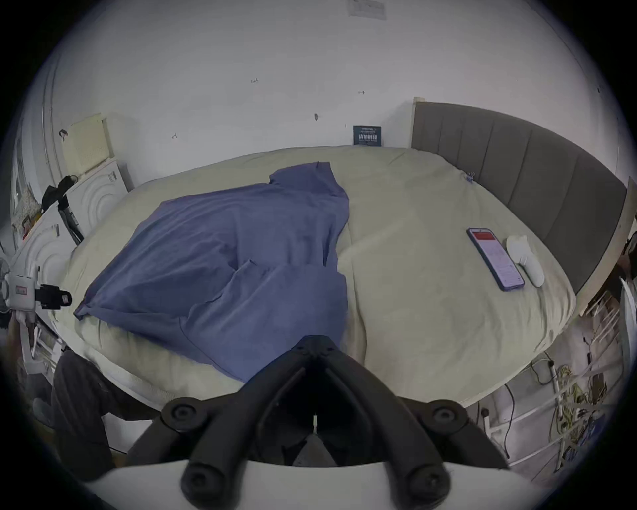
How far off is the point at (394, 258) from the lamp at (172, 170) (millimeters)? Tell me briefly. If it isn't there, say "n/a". n/a
